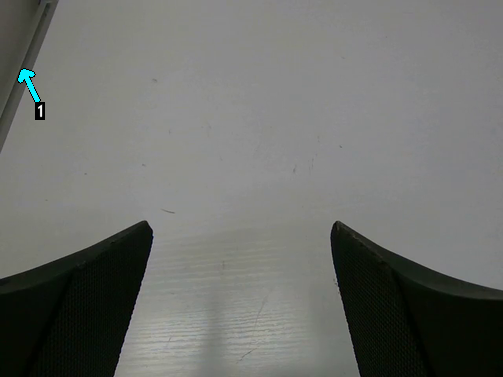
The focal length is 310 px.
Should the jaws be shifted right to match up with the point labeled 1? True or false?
False
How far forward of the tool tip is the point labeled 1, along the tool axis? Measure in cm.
24.7
